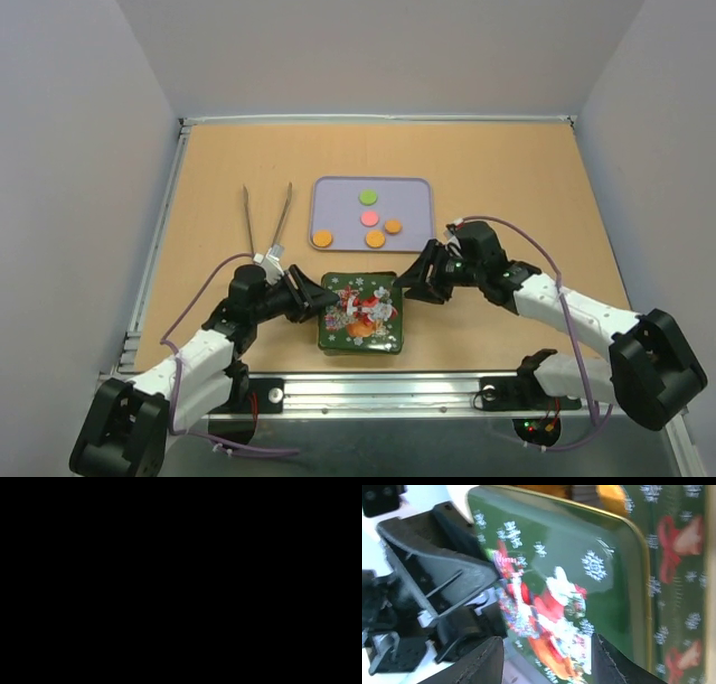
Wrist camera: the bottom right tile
The side offset from the fingertips to the lid seen at (556,591) works out to 0.005 m right.
Projected onto the approach axis, the distance from the fingertips to the lid seen at (556,591) comes to 0.046 m.
